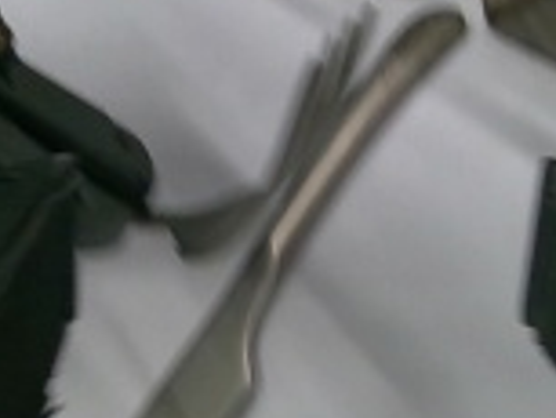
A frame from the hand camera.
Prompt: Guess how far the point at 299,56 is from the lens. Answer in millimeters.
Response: Maybe 270 millimeters.

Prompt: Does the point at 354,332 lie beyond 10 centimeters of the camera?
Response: Yes.

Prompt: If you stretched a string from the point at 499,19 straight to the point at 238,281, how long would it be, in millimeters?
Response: 114 millimeters

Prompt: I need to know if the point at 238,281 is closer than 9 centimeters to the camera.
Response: No.

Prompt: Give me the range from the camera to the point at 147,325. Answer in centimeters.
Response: About 21.6 centimeters.

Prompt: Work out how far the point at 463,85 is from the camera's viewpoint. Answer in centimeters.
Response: 24.0 centimeters, roughly.

